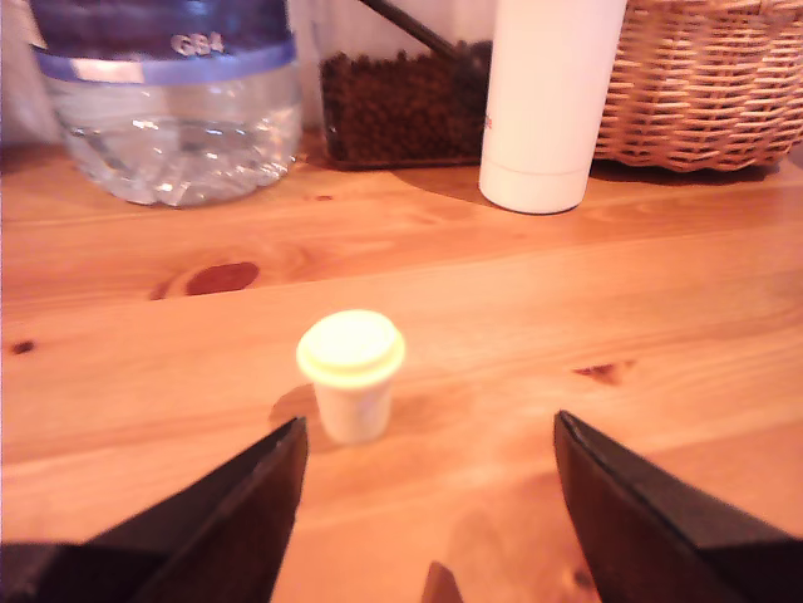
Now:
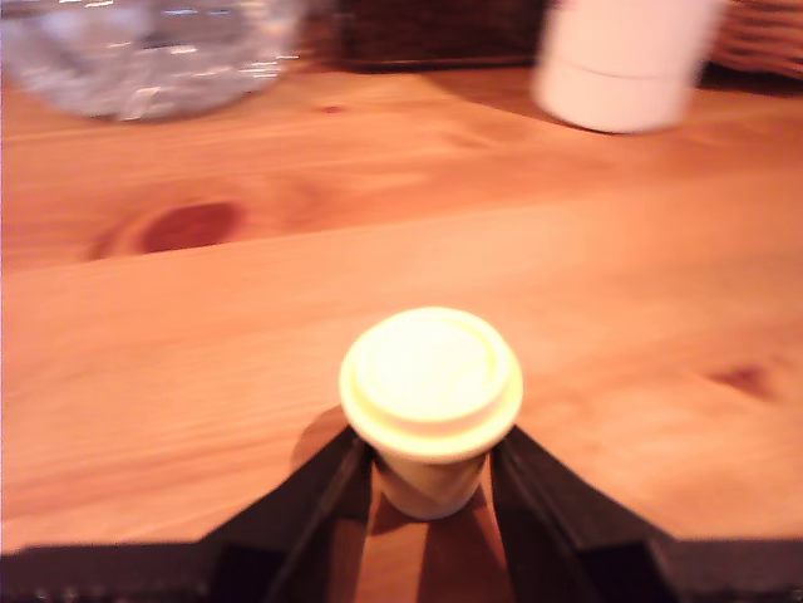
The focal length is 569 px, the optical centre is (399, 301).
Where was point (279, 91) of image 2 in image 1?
[283, 185]
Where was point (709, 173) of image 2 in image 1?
[600, 241]
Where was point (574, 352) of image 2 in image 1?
[485, 356]
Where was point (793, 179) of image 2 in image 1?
[662, 244]
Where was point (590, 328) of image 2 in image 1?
[499, 341]
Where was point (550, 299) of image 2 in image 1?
[473, 324]
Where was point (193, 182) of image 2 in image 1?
[222, 249]
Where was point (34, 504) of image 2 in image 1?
[124, 444]
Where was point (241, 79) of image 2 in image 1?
[255, 176]
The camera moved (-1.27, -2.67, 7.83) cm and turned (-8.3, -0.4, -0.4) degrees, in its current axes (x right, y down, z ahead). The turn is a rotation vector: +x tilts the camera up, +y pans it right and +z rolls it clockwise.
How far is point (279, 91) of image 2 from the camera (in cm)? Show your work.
Same point in image 1: (283, 185)
Lens distortion: small
Without the rotation = (283, 185) rotated by (8.3, 0.4, 0.4) degrees = (284, 95)
Shift in x = 284 − 279 = 5 px, too small to triangulate
Estimated depth ≈ 29.2 cm
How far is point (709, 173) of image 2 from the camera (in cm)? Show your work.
Same point in image 1: (600, 241)
Lens distortion: small
Without the rotation = (600, 241) rotated by (8.3, 0.4, 0.4) degrees = (611, 157)
Shift in x = 611 − 709 = -98 px
Pixels from centre = 611 − 399 = 212 px
Depth = (focal length × move right − pixels from centre × move ahead) / shift = (569 × (-1.27) − 212 × 7.83) / (-98) = (-722.63 − 1659.96) / (-98) = -2382.59 / (-98) = 24.3 cm
